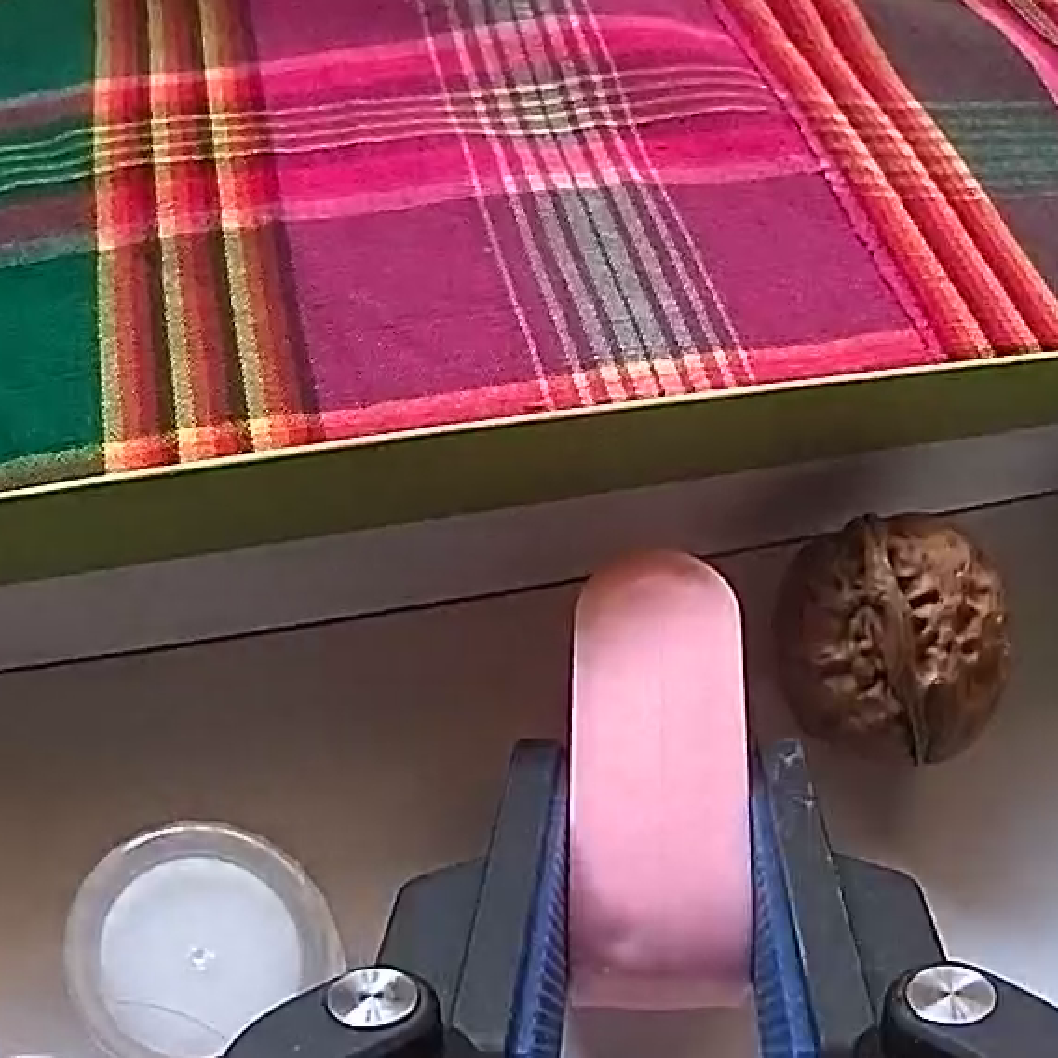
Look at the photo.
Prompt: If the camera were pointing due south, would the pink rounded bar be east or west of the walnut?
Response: east

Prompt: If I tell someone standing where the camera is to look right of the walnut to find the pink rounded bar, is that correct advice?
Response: no

